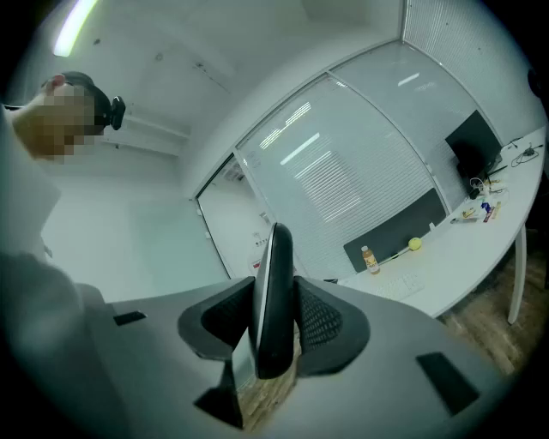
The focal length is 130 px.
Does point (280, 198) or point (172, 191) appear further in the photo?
point (172, 191)

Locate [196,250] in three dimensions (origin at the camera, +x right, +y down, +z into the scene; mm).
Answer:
(-850, 359, 1259)

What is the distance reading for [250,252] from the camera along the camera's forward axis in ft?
7.271

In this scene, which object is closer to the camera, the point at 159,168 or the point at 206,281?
the point at 206,281

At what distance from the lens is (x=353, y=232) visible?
78.7 centimetres

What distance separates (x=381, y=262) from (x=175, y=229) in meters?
1.829

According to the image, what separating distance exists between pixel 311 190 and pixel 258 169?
0.524m

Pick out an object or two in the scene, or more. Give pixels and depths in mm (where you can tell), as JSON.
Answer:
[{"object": "mouse", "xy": [275, 256], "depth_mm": 99}, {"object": "floor", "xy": [268, 403]}, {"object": "table", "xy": [455, 256]}]

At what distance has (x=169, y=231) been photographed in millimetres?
1116

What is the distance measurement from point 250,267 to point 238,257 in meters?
0.269

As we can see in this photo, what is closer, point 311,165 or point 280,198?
point 311,165

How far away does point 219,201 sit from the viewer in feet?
7.659

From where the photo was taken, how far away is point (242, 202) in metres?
2.899

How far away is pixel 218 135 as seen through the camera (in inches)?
53.09

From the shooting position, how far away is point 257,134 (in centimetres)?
111.2

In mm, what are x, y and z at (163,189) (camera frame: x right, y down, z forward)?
(-1602, -411, 1496)

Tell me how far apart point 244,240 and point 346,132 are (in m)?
2.127

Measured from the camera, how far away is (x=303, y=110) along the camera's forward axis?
35.08 inches
